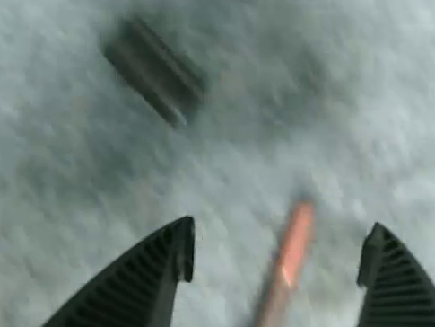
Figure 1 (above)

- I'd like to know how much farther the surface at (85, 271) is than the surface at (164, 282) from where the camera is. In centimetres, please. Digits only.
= 4.6
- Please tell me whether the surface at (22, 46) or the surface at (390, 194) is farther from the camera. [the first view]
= surface at (390, 194)
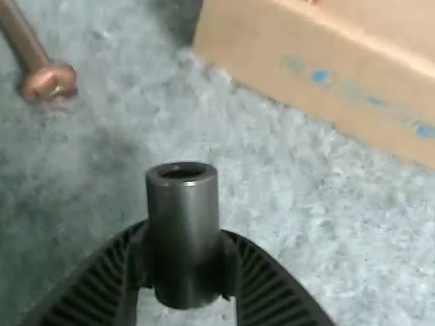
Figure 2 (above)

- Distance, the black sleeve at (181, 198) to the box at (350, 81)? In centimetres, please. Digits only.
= 7.6
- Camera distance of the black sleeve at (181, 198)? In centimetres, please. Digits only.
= 10.8
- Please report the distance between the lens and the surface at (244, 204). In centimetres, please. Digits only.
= 15.9
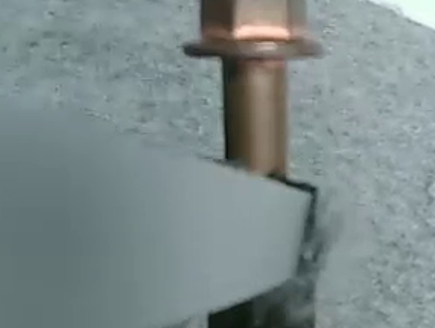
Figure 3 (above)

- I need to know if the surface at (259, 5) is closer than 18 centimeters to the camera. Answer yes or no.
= yes
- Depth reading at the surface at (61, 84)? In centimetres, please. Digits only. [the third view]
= 35.4
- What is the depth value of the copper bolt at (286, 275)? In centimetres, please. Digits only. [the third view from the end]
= 15.8
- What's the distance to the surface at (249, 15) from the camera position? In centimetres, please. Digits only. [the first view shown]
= 15.2
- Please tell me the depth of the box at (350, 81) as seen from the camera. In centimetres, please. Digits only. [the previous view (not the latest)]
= 14.7
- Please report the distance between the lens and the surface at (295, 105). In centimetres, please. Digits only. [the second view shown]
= 17.3
